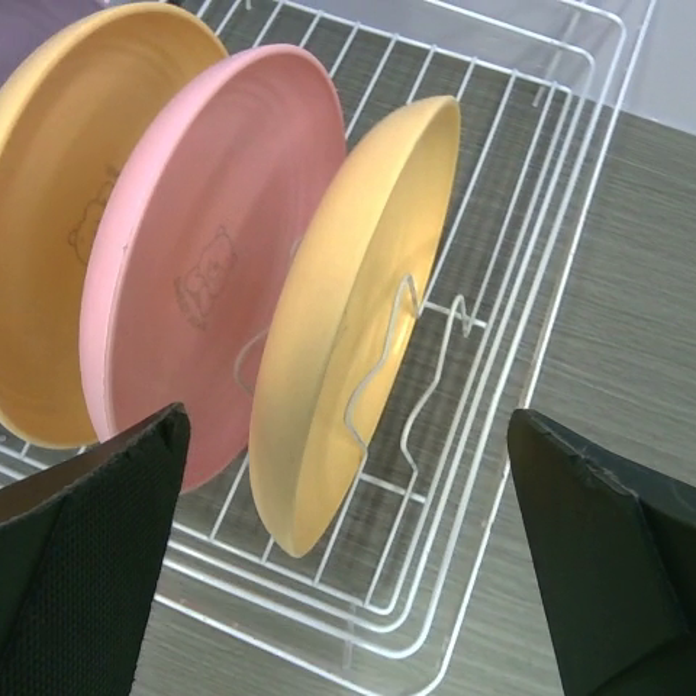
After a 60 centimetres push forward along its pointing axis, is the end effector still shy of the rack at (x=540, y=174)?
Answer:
no
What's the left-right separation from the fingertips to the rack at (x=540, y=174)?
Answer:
Estimate: 126 millimetres right.
